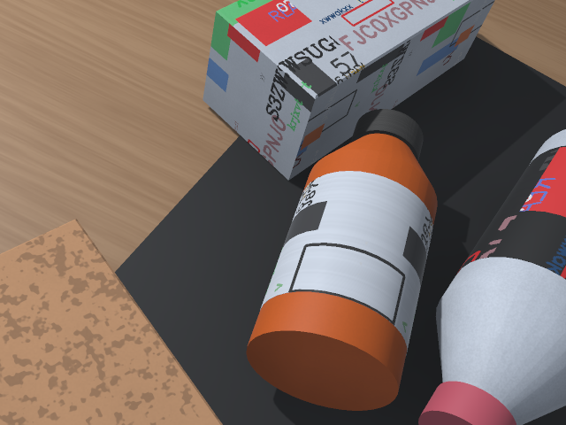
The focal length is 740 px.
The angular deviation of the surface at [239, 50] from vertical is 0 degrees.
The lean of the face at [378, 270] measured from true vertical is 75 degrees.
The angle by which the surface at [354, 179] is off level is 25 degrees.
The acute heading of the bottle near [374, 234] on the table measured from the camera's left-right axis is 73 degrees.
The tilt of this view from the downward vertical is 36 degrees.
